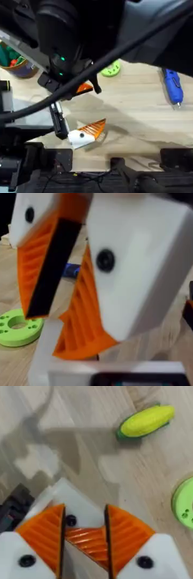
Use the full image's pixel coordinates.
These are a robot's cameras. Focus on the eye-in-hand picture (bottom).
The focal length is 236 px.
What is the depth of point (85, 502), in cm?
20.3
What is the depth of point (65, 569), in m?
0.415
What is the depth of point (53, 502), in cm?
19.8
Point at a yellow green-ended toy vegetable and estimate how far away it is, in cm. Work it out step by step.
Location: (146, 421)
Endpoints: (116, 437), (174, 406)
Apparent span = sqrt((174 - 116)^2 + (437 - 406)^2) = 66 px
Real span: about 9.1 cm
Distance from the camera = focal length * real span / apparent span = 236 * 9.1 / 66 = 32.5 cm
